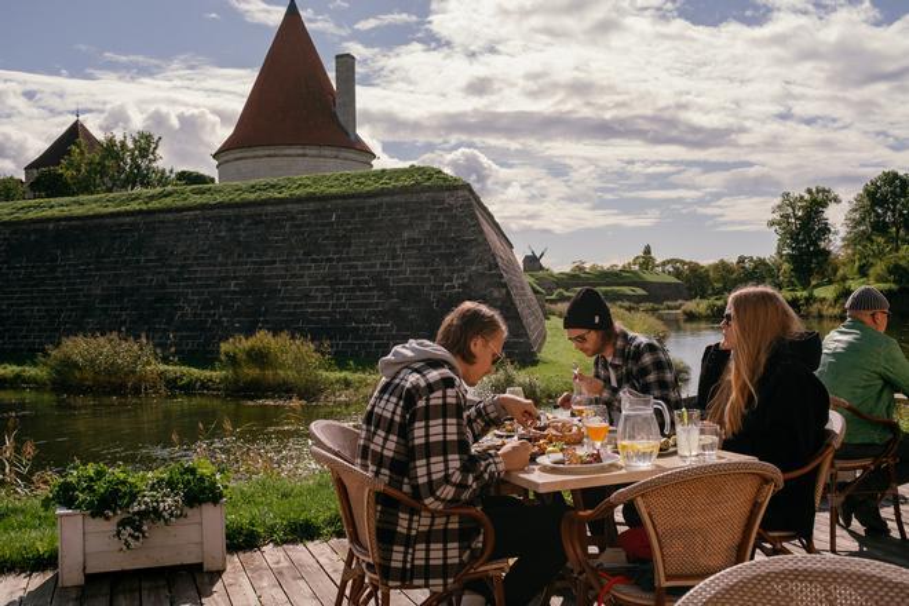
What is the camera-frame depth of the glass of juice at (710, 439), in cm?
341.6
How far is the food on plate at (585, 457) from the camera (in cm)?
343.8
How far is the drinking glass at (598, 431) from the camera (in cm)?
349.6
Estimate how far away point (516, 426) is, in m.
4.174
